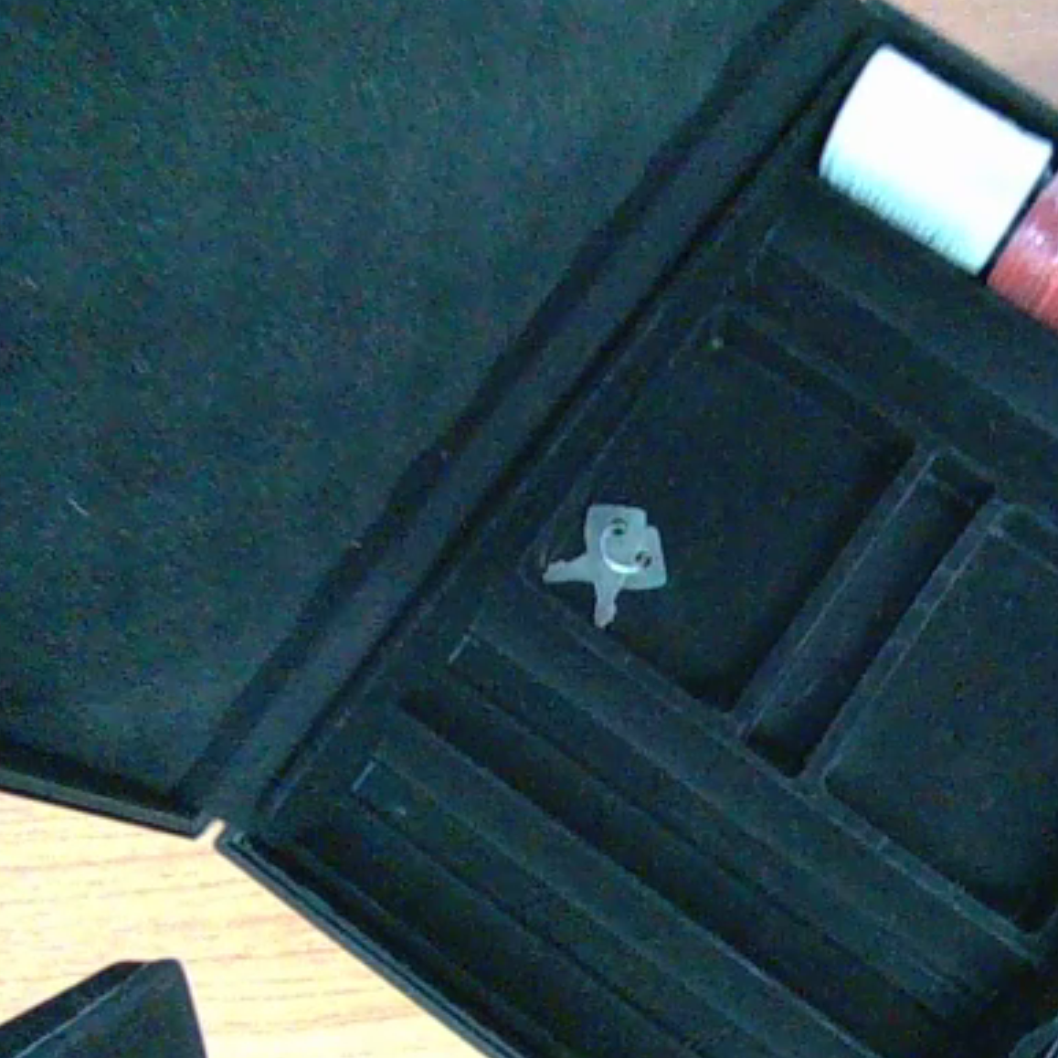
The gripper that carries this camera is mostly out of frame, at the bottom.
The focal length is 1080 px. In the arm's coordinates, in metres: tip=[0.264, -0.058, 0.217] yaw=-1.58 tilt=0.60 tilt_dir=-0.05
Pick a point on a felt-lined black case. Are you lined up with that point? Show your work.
Felt-lined black case: at (256, 322)
Spot straight below the gripper: (668, 896)
Offset right in the image ≈ -0.083 m
Offset up in the image ≈ 0.116 m
Image right, in the arm's axes = (cos(yaw), sin(yaw)) = (cos(-1.58), sin(-1.58)) = (-0.009, -1.000)
Image up, in the arm's axes = (-sin(yaw), cos(yaw)) = (1.000, -0.009)
Move = offset right · image right + offset up · image up = -0.083 · (-0.009, -1.000) + 0.116 · (1.000, -0.009) = (0.117, 0.082) m
Goal = tip + move = (0.264, -0.058) + (0.117, 0.082) = (0.381, 0.024) m
Length of the move = √(0.117² + 0.082²) = 0.143 m
Lined up (within 0.02 m)? 0.143 ≥ 0.02, so no
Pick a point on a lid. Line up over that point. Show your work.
Lid: at (176, 259)
Spot straight below the gripper: (668, 896)
Offset right in the image ≈ -0.089 m
Offset up in the image ≈ 0.117 m
Image right, in the arm's axes = (cos(yaw), sin(yaw)) = (cos(-1.58), sin(-1.58)) = (-0.009, -1.000)
Image up, in the arm's axes = (-sin(yaw), cos(yaw)) = (1.000, -0.009)
Move = offset right · image right + offset up · image up = -0.089 · (-0.009, -1.000) + 0.117 · (1.000, -0.009) = (0.118, 0.088) m
Goal = tip + move = (0.264, -0.058) + (0.118, 0.088) = (0.382, 0.030) m
Length of the move = √(0.118² + 0.088²) = 0.147 m
Lined up to begin with (within 0.02 m)? 0.147 ≥ 0.02, so no
